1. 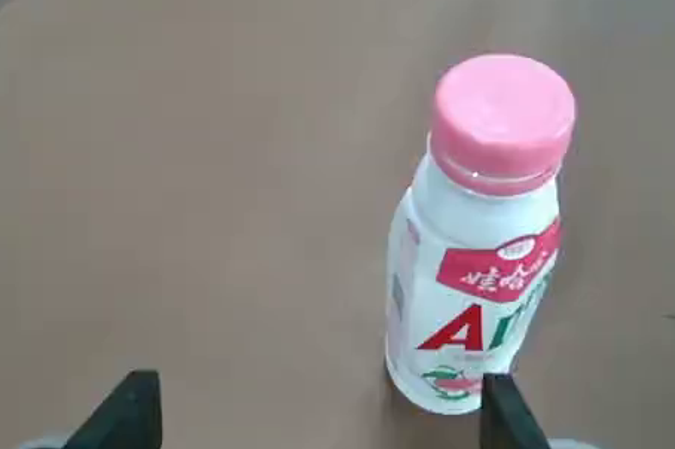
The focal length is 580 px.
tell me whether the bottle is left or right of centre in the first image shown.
Right
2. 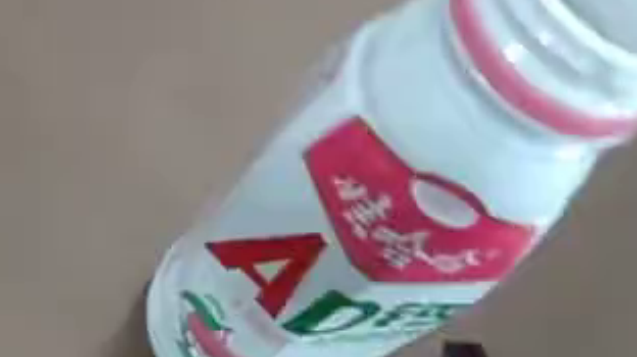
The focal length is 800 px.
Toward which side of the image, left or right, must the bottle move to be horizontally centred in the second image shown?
Left
